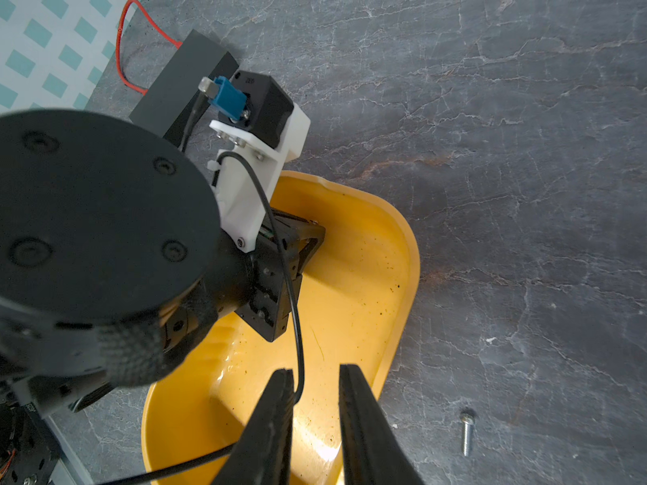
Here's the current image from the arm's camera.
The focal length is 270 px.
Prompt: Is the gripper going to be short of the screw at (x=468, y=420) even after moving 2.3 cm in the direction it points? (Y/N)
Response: Y.

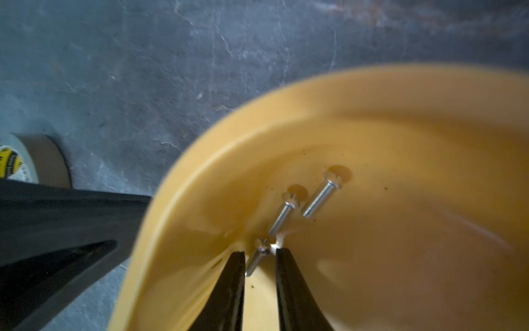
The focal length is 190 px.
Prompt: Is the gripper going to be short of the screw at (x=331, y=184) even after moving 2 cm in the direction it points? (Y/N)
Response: N.

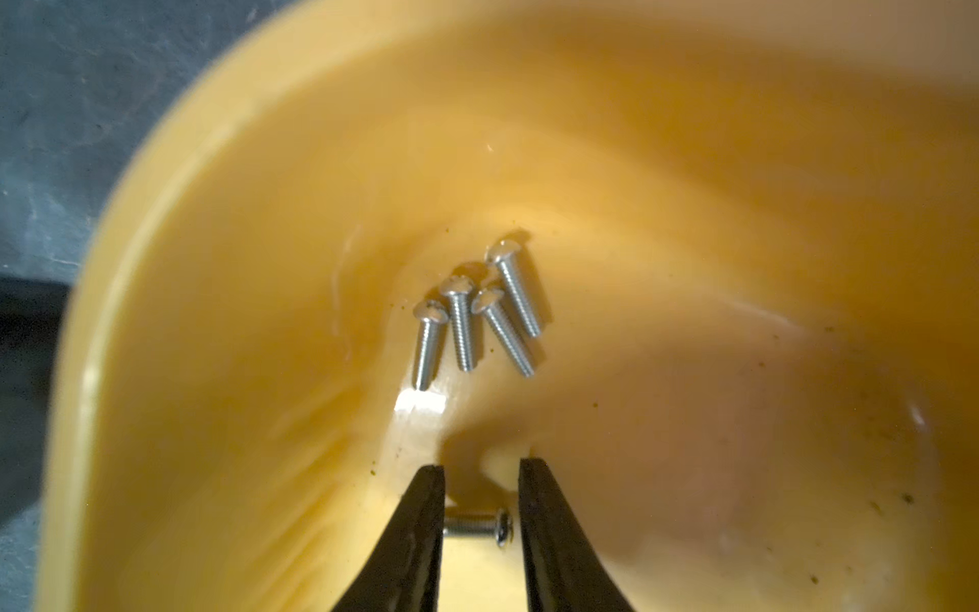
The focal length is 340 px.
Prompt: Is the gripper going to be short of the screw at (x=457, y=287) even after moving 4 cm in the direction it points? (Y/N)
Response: N.

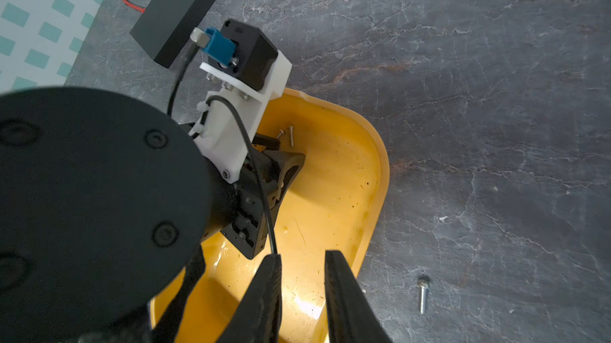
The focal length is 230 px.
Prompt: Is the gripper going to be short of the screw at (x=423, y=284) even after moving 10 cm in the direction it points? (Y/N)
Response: N.

